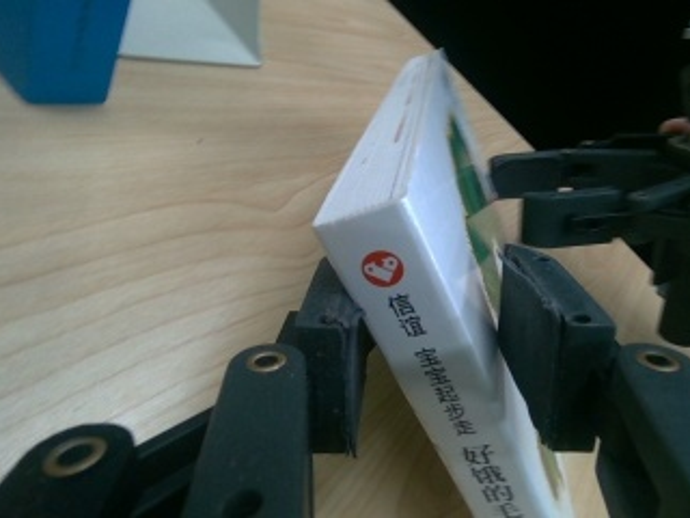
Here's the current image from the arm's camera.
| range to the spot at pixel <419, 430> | 0.164 metres |
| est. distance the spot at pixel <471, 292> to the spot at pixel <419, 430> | 0.090 metres |
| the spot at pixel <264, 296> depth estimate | 0.167 metres |
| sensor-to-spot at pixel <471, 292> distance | 0.092 metres |
